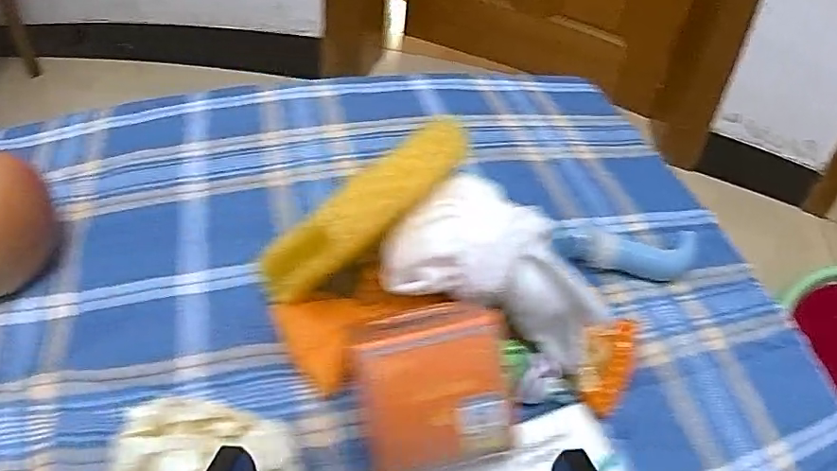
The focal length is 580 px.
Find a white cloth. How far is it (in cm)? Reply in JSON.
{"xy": [483, 241], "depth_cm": 20.2}
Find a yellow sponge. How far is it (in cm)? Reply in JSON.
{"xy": [371, 211], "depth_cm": 18.9}
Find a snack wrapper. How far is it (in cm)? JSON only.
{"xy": [606, 364], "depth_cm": 23.0}
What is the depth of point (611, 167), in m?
0.345
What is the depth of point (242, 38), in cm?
138.1
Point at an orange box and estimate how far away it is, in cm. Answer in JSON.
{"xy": [432, 392], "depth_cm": 16.6}
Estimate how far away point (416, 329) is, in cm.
16.8
